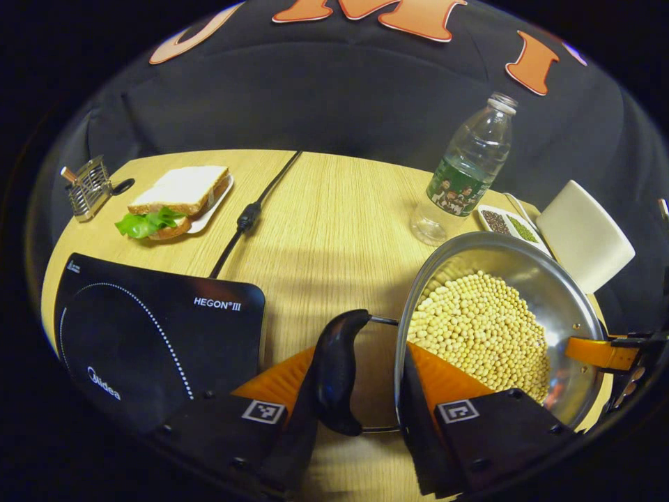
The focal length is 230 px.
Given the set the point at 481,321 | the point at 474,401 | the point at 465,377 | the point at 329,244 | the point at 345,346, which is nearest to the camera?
the point at 474,401

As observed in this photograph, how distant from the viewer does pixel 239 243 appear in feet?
0.741

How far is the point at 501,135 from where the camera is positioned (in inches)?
5.73

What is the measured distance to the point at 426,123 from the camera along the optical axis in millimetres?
386

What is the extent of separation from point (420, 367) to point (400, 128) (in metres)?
0.494

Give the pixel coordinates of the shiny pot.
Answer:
(562, 306)

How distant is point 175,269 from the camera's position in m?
0.187

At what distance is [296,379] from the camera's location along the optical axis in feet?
0.328

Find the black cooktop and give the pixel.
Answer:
(145, 335)

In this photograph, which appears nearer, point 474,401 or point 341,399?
point 474,401

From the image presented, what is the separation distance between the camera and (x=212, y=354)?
107 mm

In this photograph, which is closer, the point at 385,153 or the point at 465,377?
the point at 465,377

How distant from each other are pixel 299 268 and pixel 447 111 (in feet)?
1.578

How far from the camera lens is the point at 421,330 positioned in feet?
0.555

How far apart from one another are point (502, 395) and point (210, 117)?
63.7 centimetres

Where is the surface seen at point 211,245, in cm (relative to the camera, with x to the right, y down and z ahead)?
(-13.4, -0.8, 21.6)

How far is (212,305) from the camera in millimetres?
129

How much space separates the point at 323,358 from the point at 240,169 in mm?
349

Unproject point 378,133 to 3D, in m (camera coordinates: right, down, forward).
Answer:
(0.088, -0.293, 0.419)
